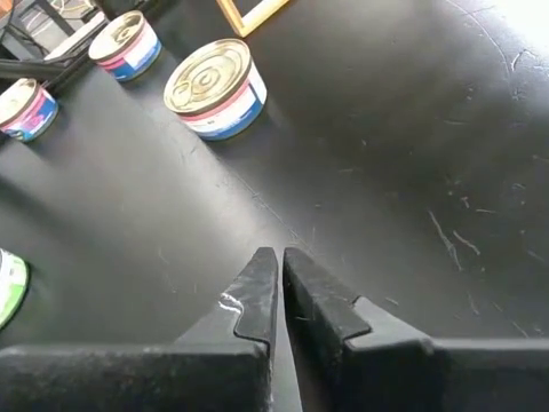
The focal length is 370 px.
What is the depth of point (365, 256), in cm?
22.5
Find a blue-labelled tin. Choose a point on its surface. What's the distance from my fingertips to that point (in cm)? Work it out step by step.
Where the fingertips would meet: pixel (286, 268), depth ≈ 10.9 cm
Blue-labelled tin: pixel (126, 47), depth ≈ 45.8 cm
Ahead = object depth − fingertip depth = 45.8 − 10.9 = 34.9 cm
Right of the fingertips ≈ -16.3 cm
Down from the fingertips ≈ -21.2 cm
Straight-line distance = √(ahead² + right² + down²) = √(34.9² + (-16.3)² + (-21.2)²) = 44.0 cm
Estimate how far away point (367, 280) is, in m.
0.217
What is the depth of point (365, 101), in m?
0.287
